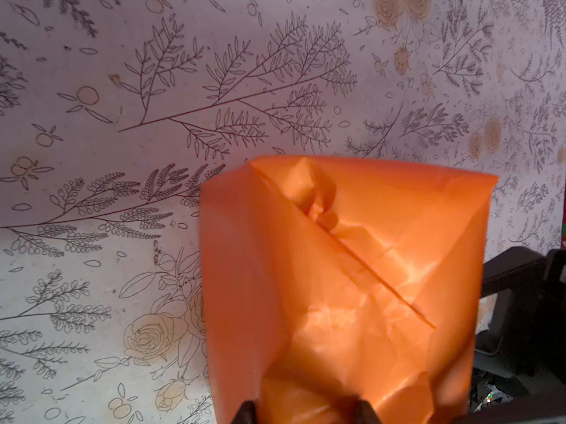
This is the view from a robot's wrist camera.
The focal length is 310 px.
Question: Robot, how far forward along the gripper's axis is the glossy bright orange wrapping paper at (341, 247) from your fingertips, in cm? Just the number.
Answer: 0.8

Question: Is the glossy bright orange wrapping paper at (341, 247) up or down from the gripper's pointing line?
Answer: up

